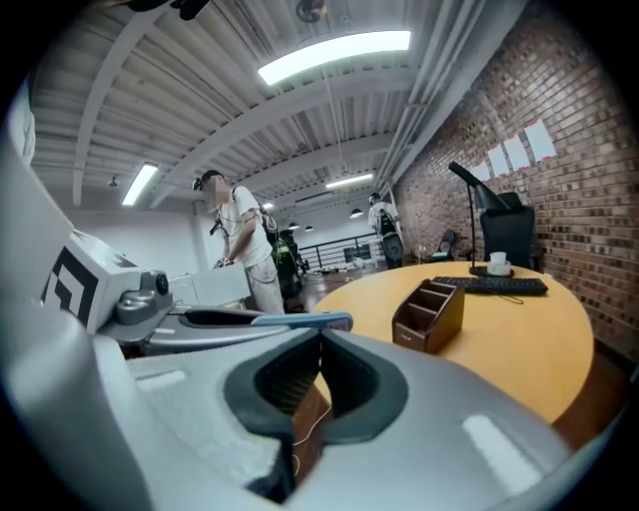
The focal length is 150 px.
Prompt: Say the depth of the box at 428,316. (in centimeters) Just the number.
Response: 26.3

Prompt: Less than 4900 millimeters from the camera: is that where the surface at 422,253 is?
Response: yes

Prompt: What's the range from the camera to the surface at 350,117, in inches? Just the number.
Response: 79.3

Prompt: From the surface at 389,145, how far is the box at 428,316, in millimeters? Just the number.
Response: 3501

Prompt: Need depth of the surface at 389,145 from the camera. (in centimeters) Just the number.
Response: 256.2

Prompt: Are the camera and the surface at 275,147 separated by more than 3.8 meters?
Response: no

